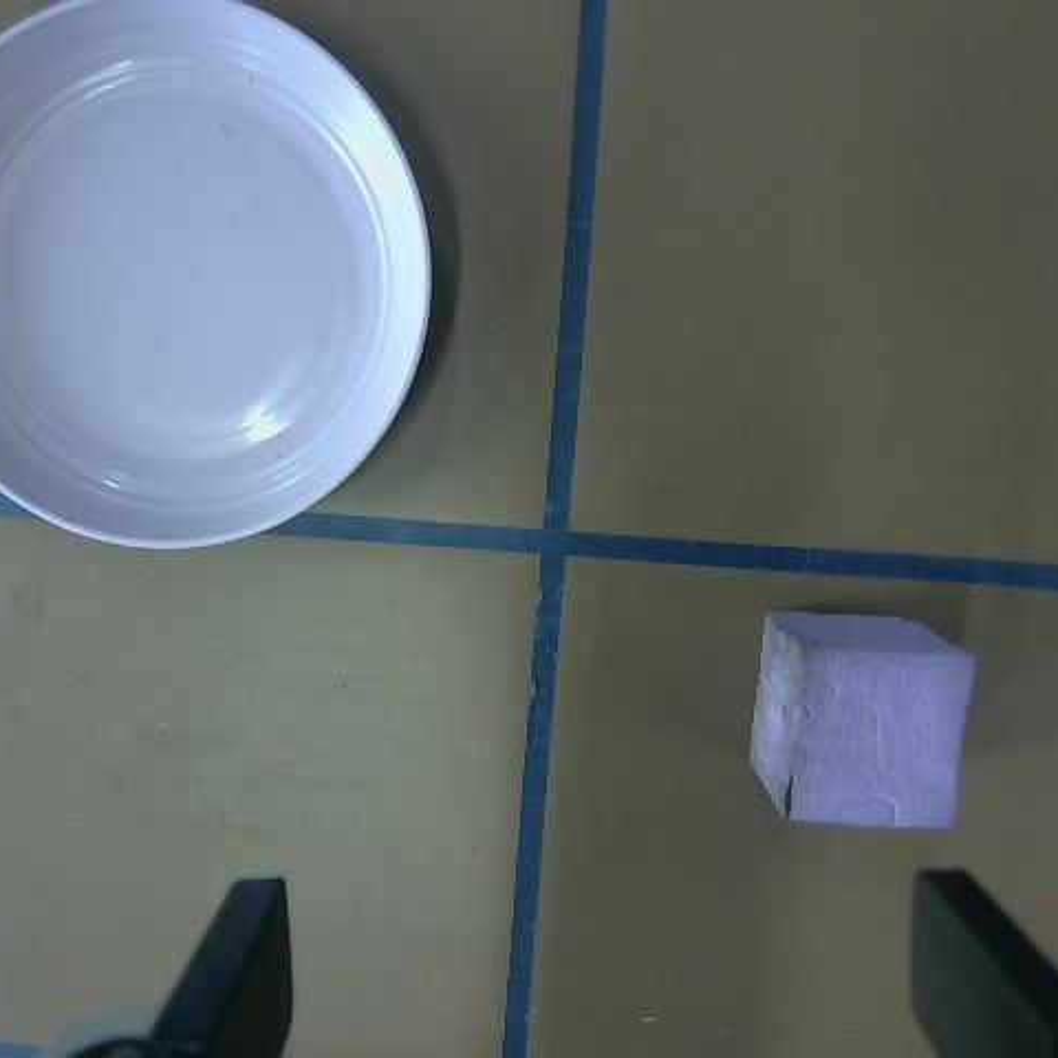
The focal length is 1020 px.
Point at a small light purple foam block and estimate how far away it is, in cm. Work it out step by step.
Location: (862, 695)
Edge pixels: (754, 710), (962, 729)
Span in pixels = √((962 − 754)² + (729 − 710)²) = 209 px
Real span ≈ 7.6 cm
Depth = focal length × real span / span in pixels = 1020 × 7.6 / 209 = 37.1 cm
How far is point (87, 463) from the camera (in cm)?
39.2
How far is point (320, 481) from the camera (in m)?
0.376
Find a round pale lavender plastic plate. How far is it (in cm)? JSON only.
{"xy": [157, 263], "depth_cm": 38.7}
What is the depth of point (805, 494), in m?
0.392
